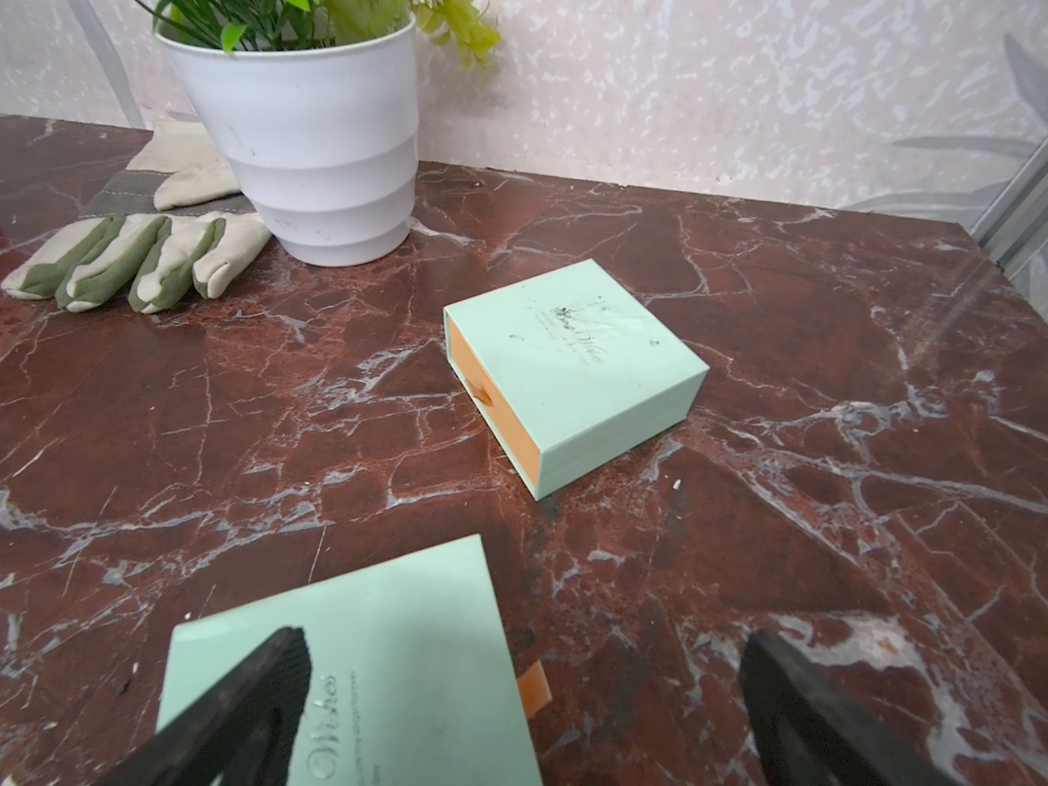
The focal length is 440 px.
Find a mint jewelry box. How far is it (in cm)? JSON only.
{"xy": [580, 378], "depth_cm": 19.3}
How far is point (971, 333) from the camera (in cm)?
27.9
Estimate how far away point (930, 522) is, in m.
0.20
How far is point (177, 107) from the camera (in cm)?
44.0
